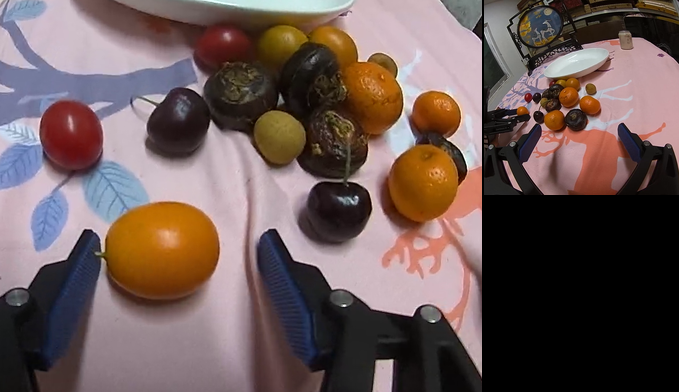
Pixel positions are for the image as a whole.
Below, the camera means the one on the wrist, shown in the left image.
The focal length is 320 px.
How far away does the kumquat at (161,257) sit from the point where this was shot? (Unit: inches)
3.9 inches
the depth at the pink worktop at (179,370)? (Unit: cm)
10.6 centimetres
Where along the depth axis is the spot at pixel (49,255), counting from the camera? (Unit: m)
0.113 metres
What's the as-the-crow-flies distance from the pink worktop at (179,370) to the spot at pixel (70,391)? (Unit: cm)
4.1 centimetres
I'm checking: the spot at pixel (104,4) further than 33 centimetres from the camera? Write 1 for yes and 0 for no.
0
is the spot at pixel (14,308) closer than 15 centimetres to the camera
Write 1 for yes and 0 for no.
1
